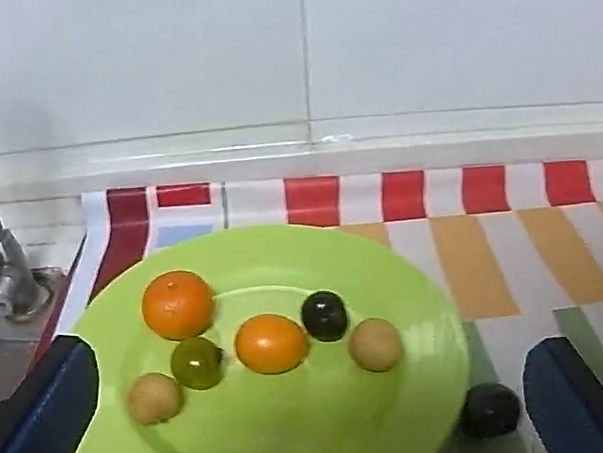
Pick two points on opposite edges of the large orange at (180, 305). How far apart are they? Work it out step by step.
Actual size: about 4.1 cm
Edges: (141, 305), (213, 305)
Size in pixels = 213 - 141 = 72 px
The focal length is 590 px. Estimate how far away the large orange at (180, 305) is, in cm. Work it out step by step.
Depth = focal length * actual size / size in pixels = 590 * 4.1 / 72 = 33.6 cm
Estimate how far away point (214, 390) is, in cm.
29.6
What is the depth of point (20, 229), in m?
0.44
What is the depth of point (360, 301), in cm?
34.3
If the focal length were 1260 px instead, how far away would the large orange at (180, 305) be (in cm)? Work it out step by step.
Depth = focal length * actual size / size in pixels = 1260 * 4.1 / 72 = 71.8 cm
